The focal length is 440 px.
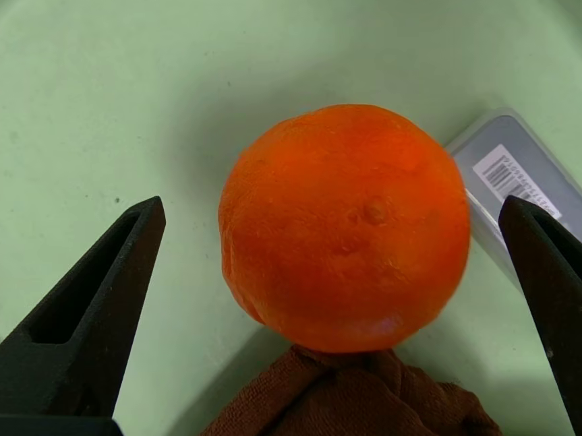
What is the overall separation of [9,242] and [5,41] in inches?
3.16

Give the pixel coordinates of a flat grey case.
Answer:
(539, 199)

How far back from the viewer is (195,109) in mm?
172

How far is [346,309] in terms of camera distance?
10.4cm

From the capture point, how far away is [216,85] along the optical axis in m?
0.171

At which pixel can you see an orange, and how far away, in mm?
(344, 227), 101 mm

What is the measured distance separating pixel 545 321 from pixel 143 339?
0.150 metres

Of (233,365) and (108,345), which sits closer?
(108,345)

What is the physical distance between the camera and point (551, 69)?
0.166 metres

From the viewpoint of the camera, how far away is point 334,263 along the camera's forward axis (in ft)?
0.335

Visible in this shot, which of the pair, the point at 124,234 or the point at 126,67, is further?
the point at 126,67

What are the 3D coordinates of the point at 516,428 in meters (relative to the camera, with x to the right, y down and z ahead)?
(0.094, 0.089, 0.179)

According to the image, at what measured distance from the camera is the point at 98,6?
6.69 inches

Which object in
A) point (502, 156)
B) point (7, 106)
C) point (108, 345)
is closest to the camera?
point (108, 345)

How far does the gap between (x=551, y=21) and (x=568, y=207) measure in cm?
7.1

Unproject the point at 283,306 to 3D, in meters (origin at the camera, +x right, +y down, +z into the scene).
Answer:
(-0.002, 0.022, 0.108)

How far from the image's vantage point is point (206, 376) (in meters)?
0.183

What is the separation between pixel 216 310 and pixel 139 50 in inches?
4.23

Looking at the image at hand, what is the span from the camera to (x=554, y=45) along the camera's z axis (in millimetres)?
165
